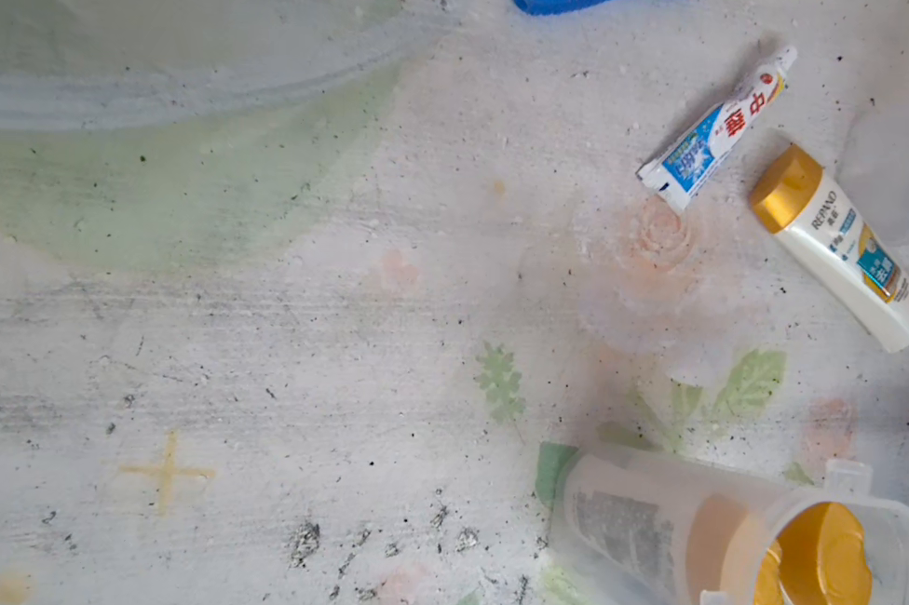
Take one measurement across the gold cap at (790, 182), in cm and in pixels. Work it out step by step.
True size ~ 3.9 cm
Opposite edges: (761, 219), (811, 157)
Apparent size = sqrt((811 - 761)**2 + (219 - 157)**2) = 80 px
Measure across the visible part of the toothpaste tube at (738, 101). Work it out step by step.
True size ~ 10.2 cm
Opposite edges: (658, 194), (788, 45)
Apparent size = sqrt((788 - 658)**2 + (194 - 45)**2) = 198 px
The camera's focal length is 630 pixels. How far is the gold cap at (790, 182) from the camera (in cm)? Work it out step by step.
Distance = focal length * true size / apparent size = 630 * 3.9 / 80 = 30.7 cm
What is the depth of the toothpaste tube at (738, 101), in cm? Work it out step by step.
Distance = focal length * true size / apparent size = 630 * 10.2 / 198 = 32.5 cm
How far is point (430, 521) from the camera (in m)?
0.28
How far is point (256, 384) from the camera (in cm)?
25.5
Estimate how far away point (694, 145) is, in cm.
31.2
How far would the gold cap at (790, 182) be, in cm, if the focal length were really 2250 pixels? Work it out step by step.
Distance = focal length * true size / apparent size = 2250 * 3.9 / 80 = 109.7 cm
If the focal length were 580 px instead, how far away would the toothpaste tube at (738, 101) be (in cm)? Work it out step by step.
Distance = focal length * true size / apparent size = 580 * 10.2 / 198 = 29.9 cm
